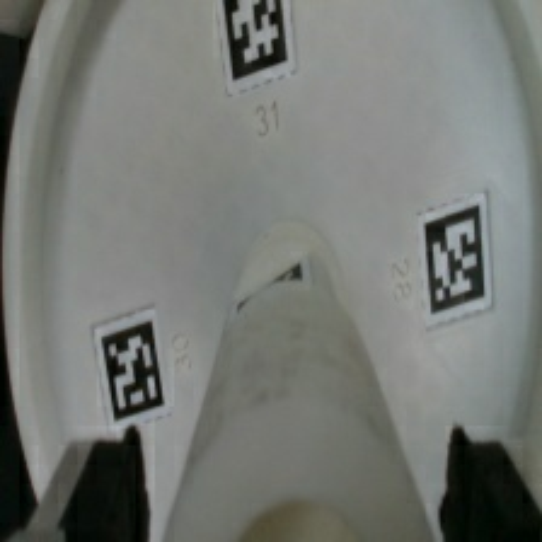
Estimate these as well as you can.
the camera and point [93, 327] more than 0.086m apart? Reply YES or NO.
Answer: YES
Give me the depth of point [10, 47]. Answer in metres. Digits only.
Answer: 0.142
What's the range from the camera to point [453, 388] (metres)? Digits only.
Answer: 0.147
